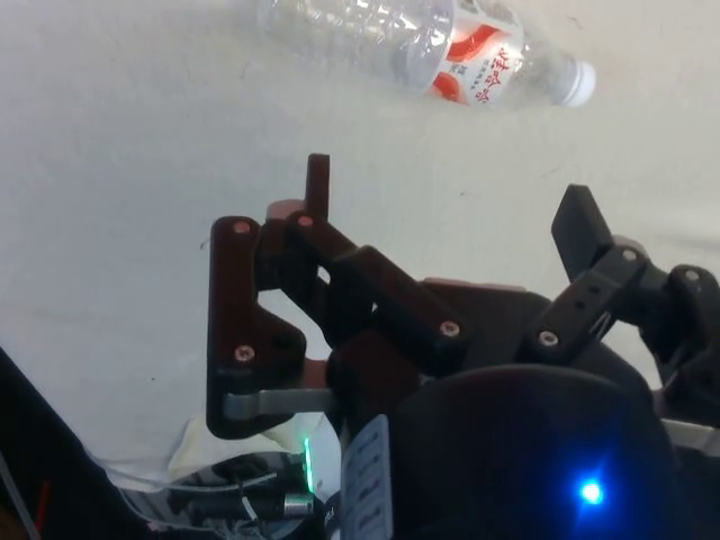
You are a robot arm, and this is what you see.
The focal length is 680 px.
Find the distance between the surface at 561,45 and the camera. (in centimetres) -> 48.8
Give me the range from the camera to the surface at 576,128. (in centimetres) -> 54.5
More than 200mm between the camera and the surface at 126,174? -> Yes.
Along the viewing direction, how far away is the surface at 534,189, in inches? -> 23.2
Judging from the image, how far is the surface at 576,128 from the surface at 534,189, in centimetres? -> 6.4
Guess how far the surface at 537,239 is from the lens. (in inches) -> 24.9
